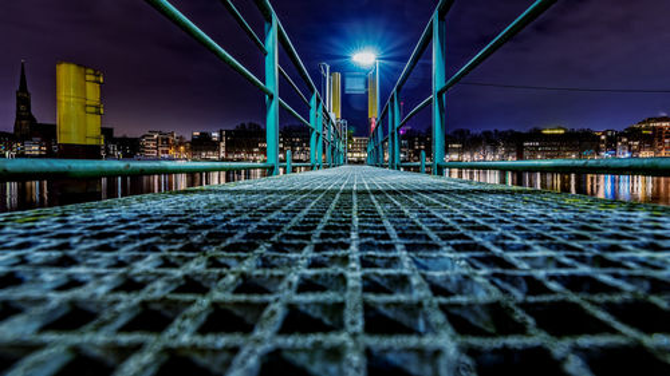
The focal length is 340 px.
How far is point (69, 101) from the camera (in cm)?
283.8
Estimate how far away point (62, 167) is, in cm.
146.9
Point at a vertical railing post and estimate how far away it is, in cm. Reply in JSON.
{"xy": [436, 90], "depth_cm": 223.6}
